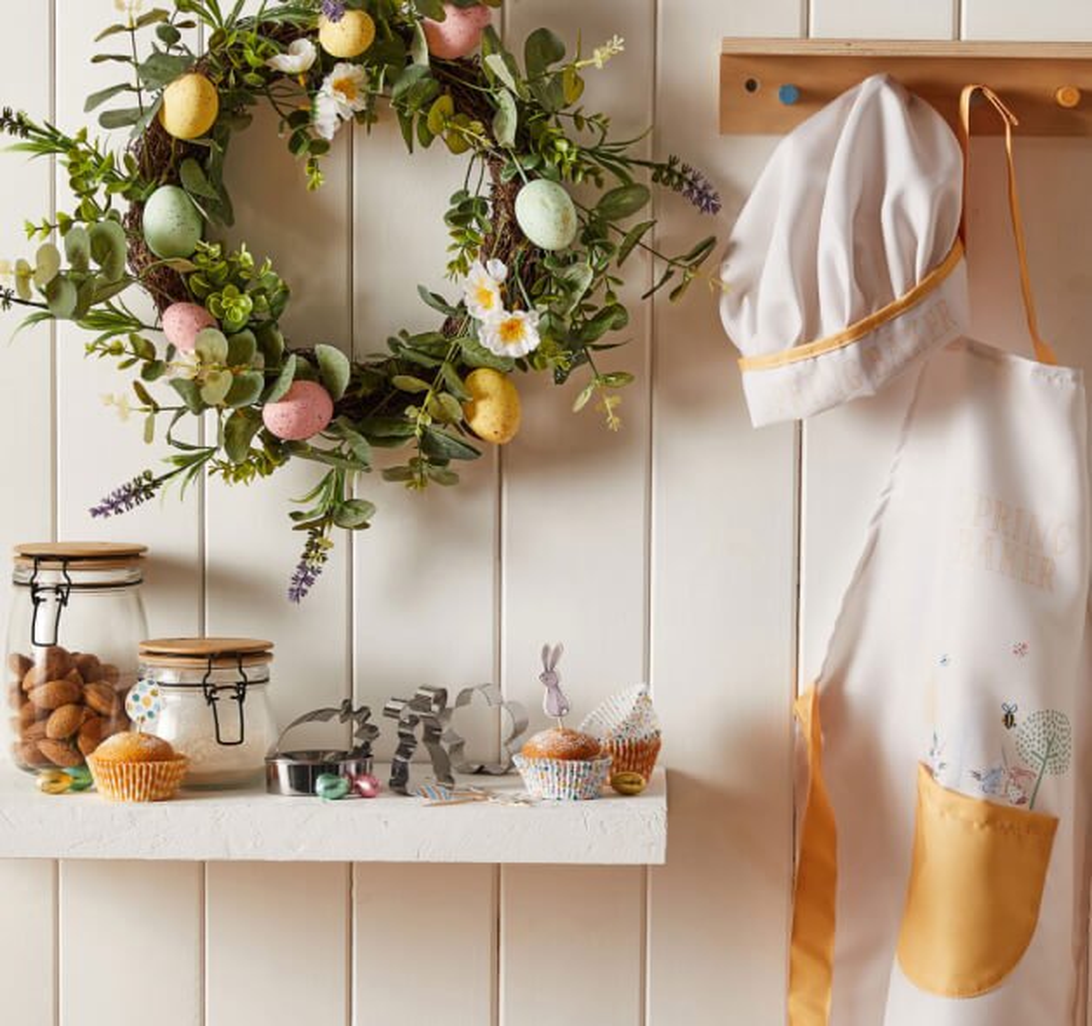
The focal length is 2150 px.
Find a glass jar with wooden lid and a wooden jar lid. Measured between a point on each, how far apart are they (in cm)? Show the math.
Glass jar with wooden lid: pixel (213, 706), depth ≈ 156.4 cm
Wooden jar lid: pixel (206, 652), depth ≈ 155.1 cm
Difference in the image plane ≈ 4.0 cm
Depth difference = 156.4 - 155.1 = 1.3 cm
Distance = √(difference in the image plane² + depth difference²) = √(4.0² + 1.3²) = 4.2 cm
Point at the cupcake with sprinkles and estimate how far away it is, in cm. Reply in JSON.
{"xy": [562, 748], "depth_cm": 153.9}
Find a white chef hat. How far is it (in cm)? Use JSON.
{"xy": [847, 253], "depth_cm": 153.7}
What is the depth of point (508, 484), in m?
1.666
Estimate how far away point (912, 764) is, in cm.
161.6
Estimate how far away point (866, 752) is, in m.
1.629
